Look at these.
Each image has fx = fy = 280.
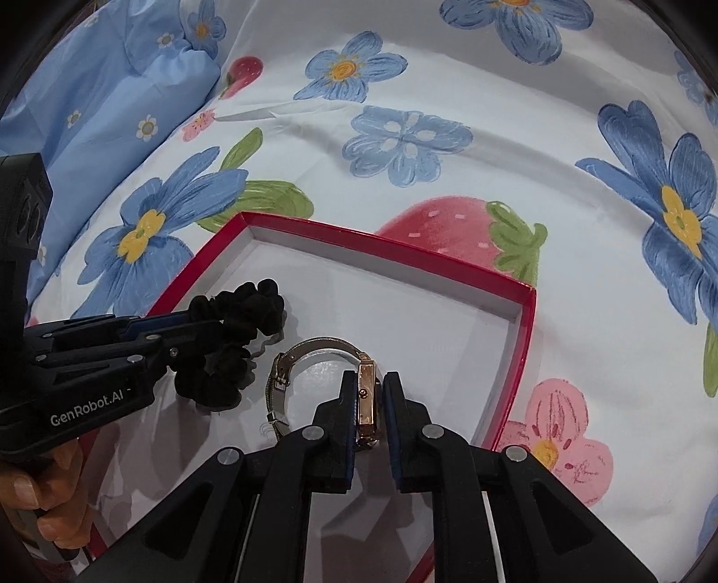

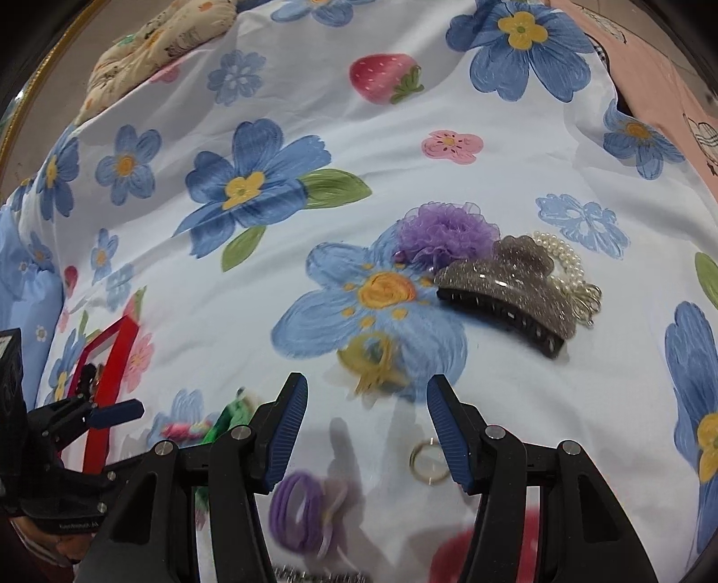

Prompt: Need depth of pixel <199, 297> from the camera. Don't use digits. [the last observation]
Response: Twenty-six centimetres.

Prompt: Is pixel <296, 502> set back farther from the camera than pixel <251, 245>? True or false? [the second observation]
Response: False.

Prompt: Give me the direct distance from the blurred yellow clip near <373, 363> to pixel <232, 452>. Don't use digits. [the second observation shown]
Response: Ten centimetres.

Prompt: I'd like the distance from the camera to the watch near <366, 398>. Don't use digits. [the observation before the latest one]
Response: Eleven centimetres.

